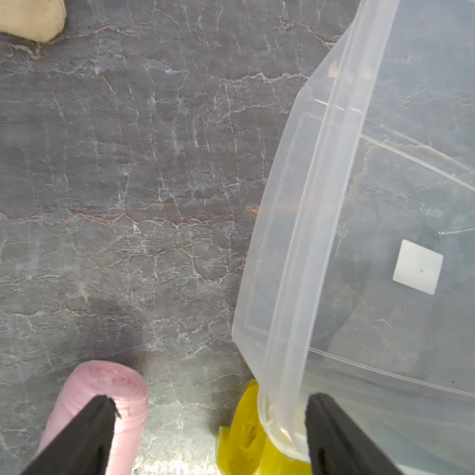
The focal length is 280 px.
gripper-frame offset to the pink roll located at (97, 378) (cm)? Left 5.4 cm, then down 3.0 cm, then forward 3.8 cm.
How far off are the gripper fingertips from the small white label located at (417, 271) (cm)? About 21.0 cm.
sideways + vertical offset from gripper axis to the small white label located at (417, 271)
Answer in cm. Right 16.6 cm, then down 2.6 cm.
